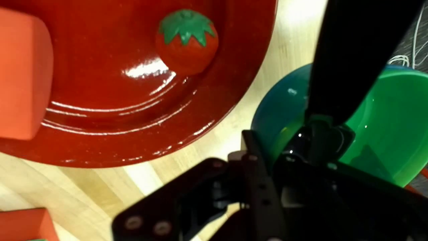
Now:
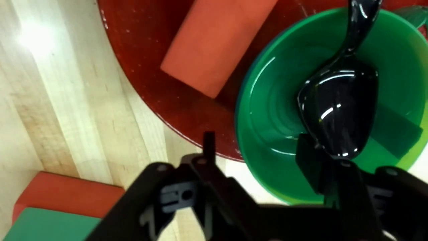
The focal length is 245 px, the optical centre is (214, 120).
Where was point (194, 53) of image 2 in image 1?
out of view
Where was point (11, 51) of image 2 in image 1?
out of view
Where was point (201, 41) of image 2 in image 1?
out of view
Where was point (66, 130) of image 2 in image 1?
out of view
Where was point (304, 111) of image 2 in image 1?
moved
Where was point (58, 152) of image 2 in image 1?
out of view
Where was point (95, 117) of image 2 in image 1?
out of view
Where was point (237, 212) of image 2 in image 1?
on the gripper
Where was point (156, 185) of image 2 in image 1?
on the gripper
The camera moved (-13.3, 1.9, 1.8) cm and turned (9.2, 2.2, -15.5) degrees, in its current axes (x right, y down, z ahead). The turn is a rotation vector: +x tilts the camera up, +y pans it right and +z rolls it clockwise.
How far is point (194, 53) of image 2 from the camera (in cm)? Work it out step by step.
Same point in image 1: out of view, so can't triangulate
Estimated depth ≈ 13.4 cm
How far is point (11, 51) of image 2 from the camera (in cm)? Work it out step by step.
Same point in image 1: out of view, so can't triangulate
Estimated depth ≈ 15.8 cm
